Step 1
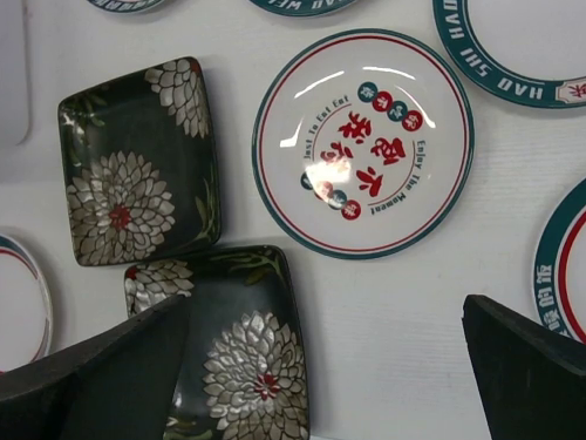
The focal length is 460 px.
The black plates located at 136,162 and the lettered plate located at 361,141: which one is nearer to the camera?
Closer: the lettered plate
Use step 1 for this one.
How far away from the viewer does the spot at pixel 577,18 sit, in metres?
It's about 0.347 metres away.
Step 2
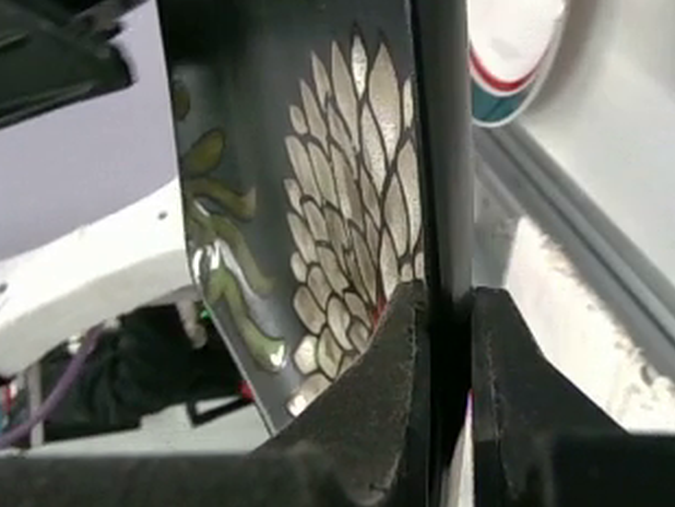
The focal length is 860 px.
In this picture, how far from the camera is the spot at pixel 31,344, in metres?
It's roughly 0.593 metres from the lens.
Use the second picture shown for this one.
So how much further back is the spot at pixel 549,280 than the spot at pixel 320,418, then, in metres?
0.398 metres more distance.
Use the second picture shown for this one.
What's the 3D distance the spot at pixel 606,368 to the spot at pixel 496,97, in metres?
Just about 0.176 metres.
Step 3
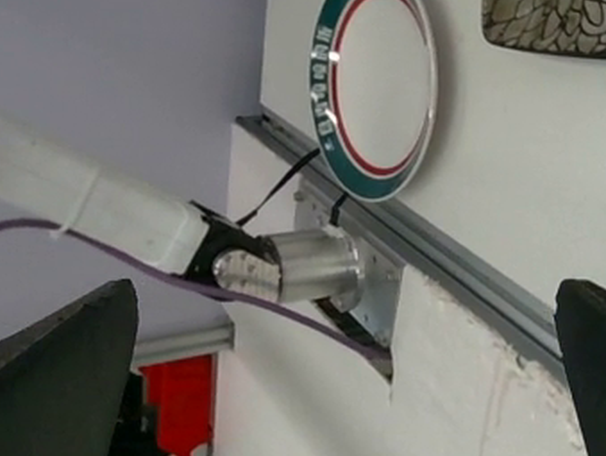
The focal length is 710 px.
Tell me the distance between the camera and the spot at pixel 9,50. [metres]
Approximately 0.749 metres.
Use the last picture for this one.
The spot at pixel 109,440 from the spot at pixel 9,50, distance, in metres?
Roughly 0.707 metres.
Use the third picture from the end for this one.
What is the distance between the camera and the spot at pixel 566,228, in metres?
Roughly 0.344 metres from the viewpoint.
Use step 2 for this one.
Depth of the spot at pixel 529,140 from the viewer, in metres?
It's about 0.505 metres away.
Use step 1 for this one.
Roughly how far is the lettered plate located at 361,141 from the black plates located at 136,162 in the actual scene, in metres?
Looks like 0.245 metres.
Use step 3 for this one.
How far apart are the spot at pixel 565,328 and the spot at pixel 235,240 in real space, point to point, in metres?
I'd say 0.463 metres.
